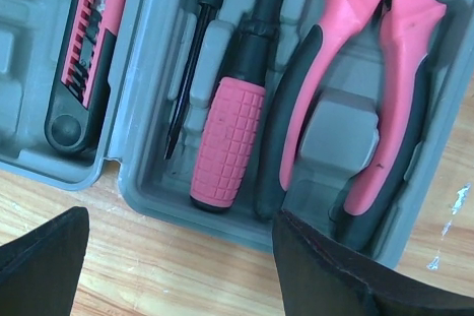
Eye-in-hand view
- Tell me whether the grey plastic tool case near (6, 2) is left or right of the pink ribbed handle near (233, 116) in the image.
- Left.
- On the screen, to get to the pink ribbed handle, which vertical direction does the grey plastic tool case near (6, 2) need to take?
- Down.
